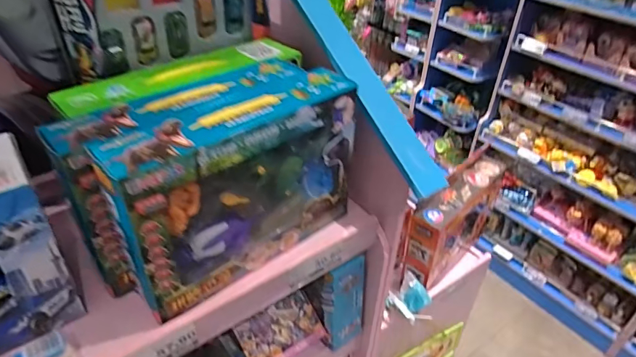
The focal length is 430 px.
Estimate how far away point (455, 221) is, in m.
0.86
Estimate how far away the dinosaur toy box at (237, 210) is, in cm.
52.7
